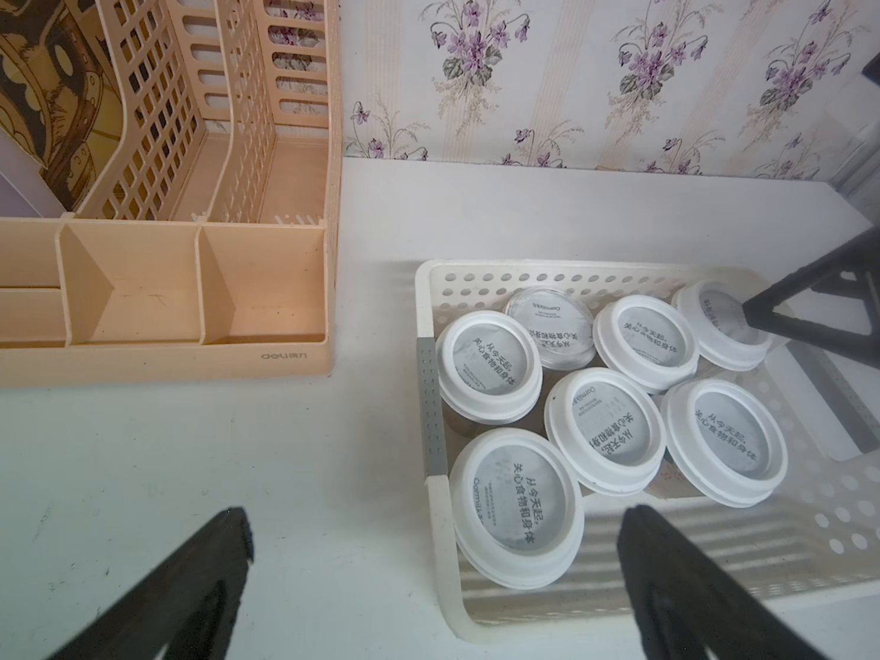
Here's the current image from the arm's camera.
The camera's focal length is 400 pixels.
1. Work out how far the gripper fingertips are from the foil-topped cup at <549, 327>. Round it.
The foil-topped cup at <549, 327> sits 22cm from the gripper's fingertips.
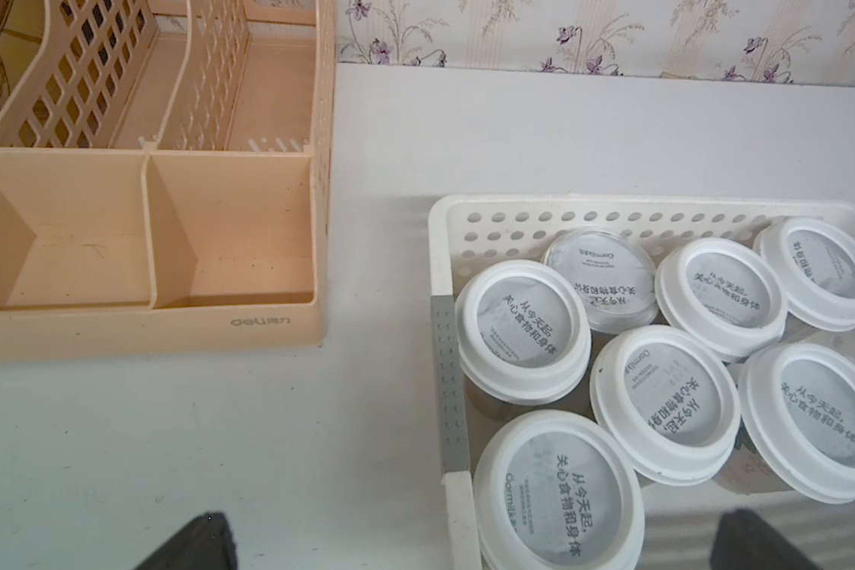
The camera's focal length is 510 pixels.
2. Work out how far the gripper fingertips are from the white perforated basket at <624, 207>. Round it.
The white perforated basket at <624, 207> sits 25cm from the gripper's fingertips.
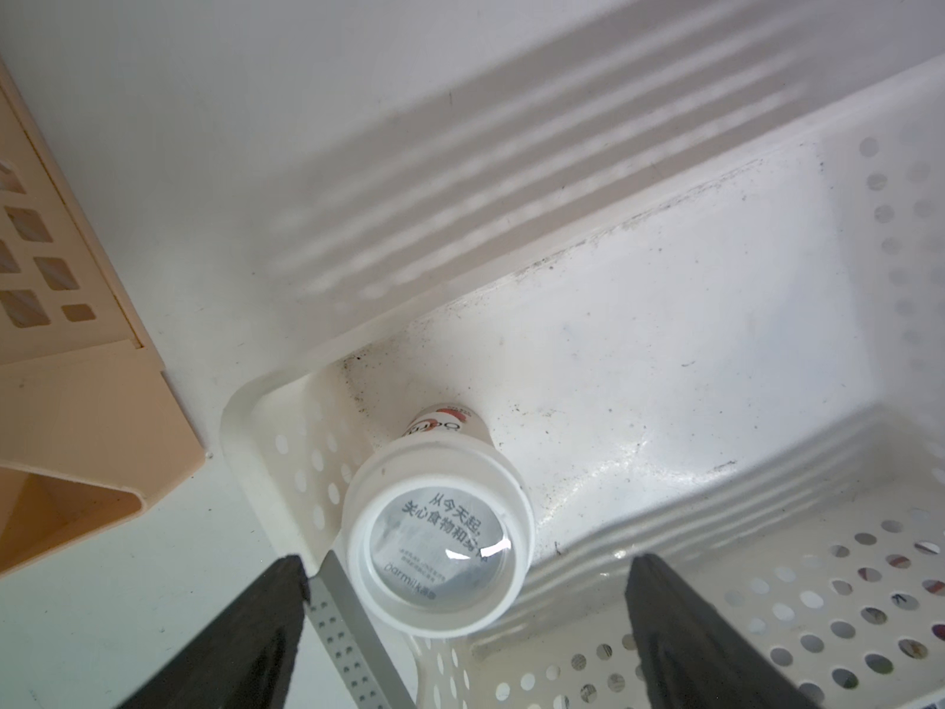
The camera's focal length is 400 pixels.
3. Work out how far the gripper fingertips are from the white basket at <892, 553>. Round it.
The white basket at <892, 553> sits 23cm from the gripper's fingertips.
